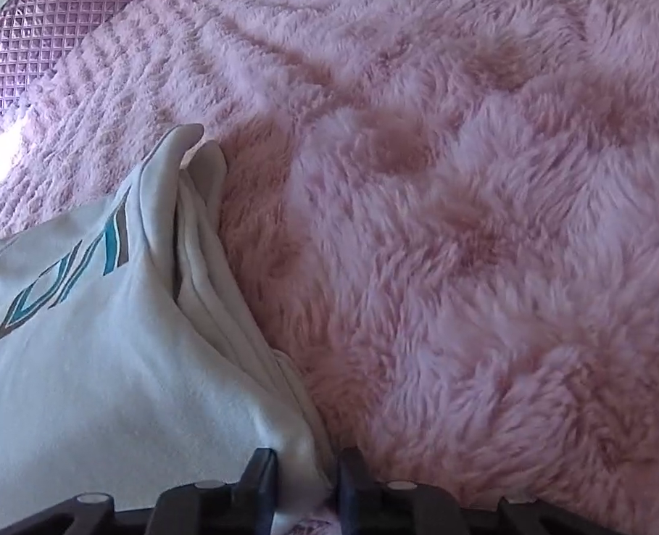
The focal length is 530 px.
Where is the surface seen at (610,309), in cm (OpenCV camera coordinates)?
(6.8, 0.8, 11.7)

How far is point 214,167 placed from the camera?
1.087 ft

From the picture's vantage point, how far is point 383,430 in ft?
0.45

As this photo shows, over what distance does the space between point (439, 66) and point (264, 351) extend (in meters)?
0.16

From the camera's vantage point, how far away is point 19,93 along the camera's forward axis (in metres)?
1.71

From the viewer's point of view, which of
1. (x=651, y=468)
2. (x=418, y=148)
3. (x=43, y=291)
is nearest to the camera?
(x=651, y=468)

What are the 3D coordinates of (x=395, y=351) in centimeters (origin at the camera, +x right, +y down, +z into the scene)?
(1.9, 2.4, 15.2)

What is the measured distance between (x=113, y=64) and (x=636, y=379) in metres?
1.60

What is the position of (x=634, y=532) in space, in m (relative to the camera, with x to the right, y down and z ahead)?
(0.059, 0.048, 0.082)

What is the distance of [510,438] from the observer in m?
0.11

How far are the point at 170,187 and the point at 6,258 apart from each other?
8.24 inches

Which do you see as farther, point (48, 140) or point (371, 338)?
point (48, 140)

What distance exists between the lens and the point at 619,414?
0.10 metres

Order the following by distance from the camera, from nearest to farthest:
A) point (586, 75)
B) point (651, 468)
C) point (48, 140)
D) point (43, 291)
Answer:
point (651, 468) → point (586, 75) → point (43, 291) → point (48, 140)

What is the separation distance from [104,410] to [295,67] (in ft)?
0.91

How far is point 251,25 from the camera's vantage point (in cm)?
63.3

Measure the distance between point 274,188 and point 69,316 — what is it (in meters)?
0.12

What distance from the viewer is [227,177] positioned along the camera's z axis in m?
0.32

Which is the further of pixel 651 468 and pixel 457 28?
pixel 457 28

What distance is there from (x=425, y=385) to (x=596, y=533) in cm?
7.2

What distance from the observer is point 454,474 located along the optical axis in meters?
0.12

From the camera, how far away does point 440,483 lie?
11.7 centimetres

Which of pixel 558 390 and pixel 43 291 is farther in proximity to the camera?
pixel 43 291
